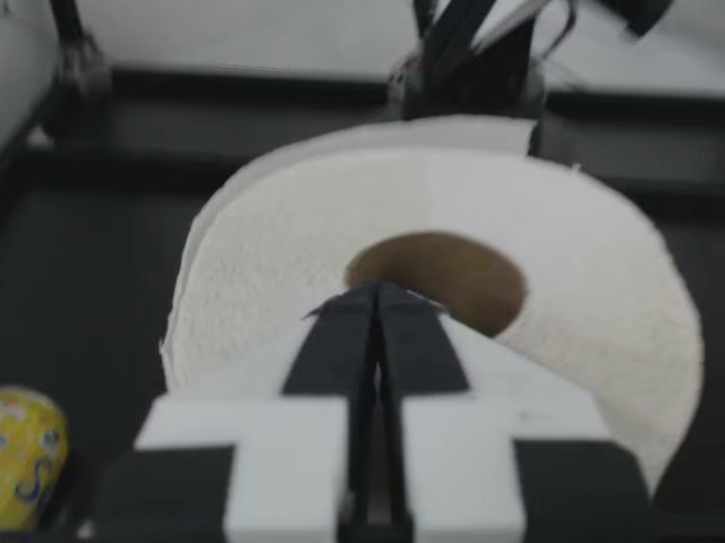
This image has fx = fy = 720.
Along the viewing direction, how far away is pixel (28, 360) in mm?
487 mm
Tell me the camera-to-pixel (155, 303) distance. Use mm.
527 mm
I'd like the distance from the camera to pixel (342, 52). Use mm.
752 mm
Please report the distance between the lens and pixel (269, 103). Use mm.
728 mm
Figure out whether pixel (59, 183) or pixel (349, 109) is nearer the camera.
pixel (59, 183)
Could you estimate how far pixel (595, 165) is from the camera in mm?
658 mm
